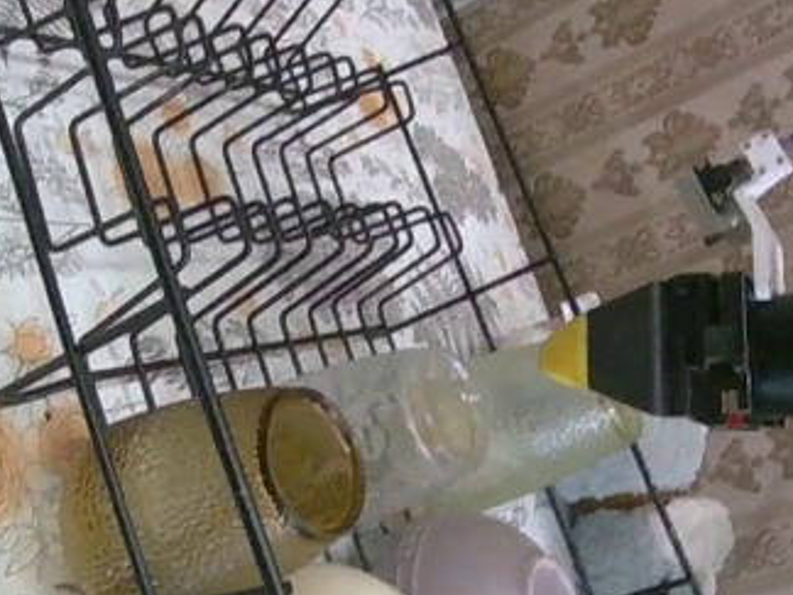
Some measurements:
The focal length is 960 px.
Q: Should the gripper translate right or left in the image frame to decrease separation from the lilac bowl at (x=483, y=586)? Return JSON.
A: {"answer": "right"}
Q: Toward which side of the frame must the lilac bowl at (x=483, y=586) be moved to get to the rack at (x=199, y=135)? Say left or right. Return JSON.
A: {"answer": "left"}
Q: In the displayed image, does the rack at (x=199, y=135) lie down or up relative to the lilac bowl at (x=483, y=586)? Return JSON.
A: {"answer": "up"}
